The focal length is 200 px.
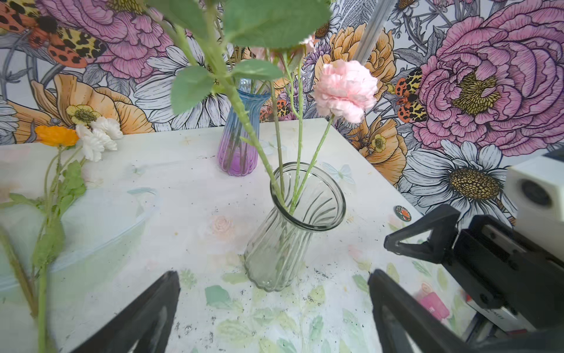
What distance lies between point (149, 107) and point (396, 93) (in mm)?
778

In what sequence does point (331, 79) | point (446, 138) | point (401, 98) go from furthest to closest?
point (401, 98), point (446, 138), point (331, 79)

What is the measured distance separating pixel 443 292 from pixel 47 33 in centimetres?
94.4

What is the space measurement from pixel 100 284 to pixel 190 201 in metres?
0.186

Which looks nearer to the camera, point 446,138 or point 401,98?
point 446,138

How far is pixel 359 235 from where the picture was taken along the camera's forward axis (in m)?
0.495

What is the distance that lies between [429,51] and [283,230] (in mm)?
686

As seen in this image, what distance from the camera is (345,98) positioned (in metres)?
0.231

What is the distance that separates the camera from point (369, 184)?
64.2 cm

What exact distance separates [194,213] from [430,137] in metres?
0.714

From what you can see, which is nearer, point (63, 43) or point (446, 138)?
point (63, 43)

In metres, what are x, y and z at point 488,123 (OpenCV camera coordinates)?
(0.552, -0.112, 0.511)

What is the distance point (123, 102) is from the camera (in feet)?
1.621

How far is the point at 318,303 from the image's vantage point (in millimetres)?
366

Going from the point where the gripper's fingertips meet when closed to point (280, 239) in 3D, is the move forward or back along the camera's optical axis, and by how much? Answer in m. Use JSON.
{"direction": "forward", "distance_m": 0.180}

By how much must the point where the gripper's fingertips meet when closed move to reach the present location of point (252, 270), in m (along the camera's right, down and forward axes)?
(-0.038, 0.115, 0.256)

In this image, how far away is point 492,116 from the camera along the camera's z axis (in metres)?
0.502

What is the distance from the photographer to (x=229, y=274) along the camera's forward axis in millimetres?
359

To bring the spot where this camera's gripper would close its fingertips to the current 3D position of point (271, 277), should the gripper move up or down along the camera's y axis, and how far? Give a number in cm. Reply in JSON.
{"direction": "down", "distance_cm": 12.0}

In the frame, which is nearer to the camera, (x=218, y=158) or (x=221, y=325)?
(x=221, y=325)

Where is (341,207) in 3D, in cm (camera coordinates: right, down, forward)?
(8.1, 4.2, 24.1)

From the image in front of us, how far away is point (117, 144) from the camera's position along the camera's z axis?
0.493m

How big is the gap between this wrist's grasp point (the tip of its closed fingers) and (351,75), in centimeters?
21.0

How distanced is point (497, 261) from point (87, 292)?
506 millimetres

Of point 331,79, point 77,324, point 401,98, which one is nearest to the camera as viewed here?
point 331,79

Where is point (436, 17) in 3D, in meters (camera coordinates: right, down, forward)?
(0.459, -0.403, 0.560)

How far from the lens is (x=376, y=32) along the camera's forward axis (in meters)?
0.693
